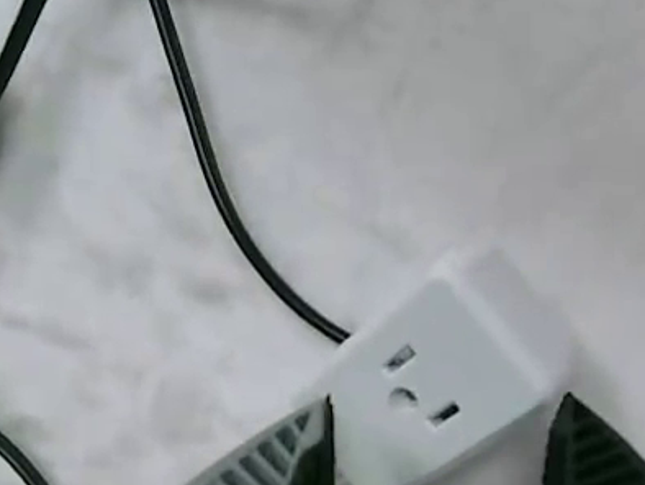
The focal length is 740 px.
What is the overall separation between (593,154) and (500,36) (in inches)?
1.08

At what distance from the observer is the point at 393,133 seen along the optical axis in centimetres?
14.5

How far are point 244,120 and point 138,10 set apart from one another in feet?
0.121

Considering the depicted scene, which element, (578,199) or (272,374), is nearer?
(578,199)

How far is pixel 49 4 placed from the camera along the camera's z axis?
181 millimetres

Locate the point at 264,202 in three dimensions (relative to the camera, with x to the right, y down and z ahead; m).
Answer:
(-0.012, -0.008, 0.159)

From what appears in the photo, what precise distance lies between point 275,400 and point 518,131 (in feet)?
0.245

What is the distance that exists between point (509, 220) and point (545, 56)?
2.9 cm

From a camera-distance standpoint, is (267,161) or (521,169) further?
(267,161)

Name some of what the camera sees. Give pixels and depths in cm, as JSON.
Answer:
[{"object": "central socket", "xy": [446, 369], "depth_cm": 12.6}]

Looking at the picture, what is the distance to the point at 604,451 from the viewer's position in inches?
4.34

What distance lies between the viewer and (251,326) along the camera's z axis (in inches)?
6.36

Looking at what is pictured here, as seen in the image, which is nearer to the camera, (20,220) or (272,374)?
(272,374)

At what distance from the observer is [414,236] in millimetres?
144

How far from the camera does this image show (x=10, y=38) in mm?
181

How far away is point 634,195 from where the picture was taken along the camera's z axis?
126 millimetres

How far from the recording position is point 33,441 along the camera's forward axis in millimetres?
194

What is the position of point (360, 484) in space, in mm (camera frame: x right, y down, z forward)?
(7, 47, 142)
